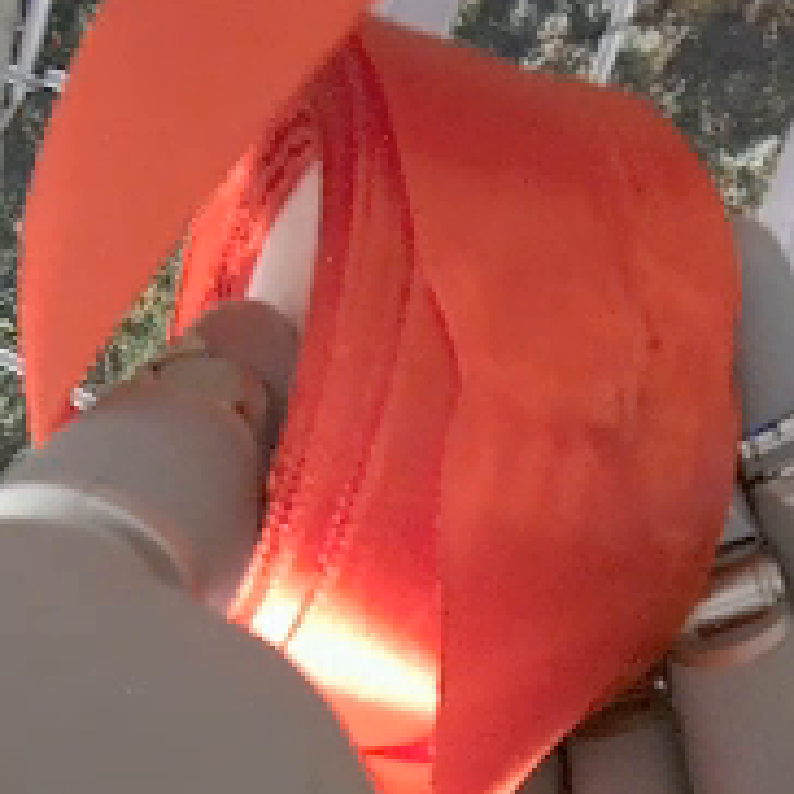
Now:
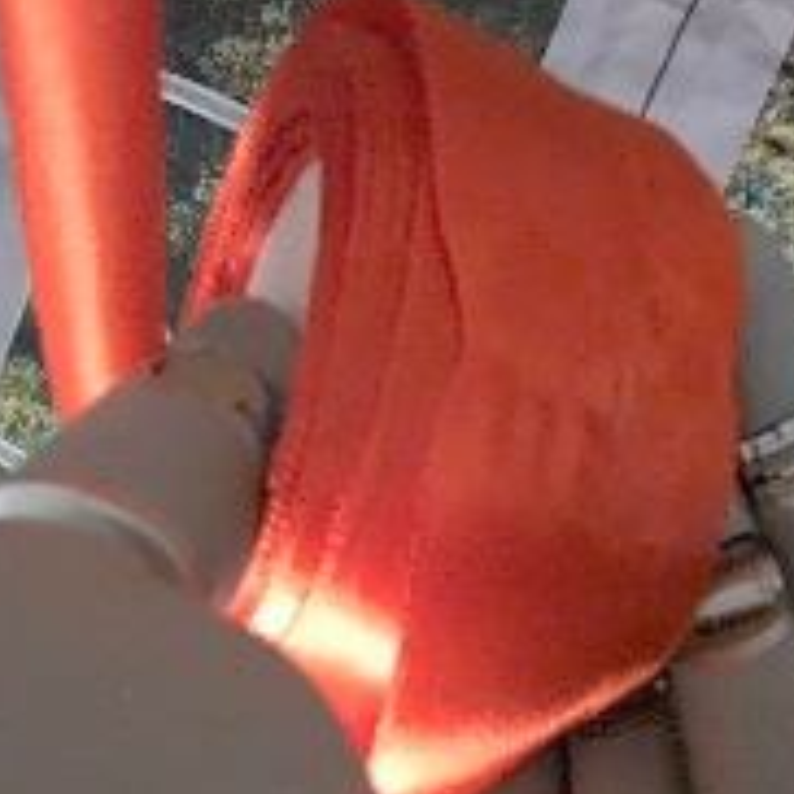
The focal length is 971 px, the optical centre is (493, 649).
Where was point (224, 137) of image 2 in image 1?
hidden
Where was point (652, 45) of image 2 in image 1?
out of view
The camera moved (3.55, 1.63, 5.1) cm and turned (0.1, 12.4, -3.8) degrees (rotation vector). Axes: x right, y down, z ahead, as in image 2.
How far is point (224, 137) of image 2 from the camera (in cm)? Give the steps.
In image 1: hidden, so can't triangulate
Depth ≈ 49.5 cm
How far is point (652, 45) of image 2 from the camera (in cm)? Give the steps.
In image 1: out of view, so can't triangulate
Depth ≈ 42.9 cm
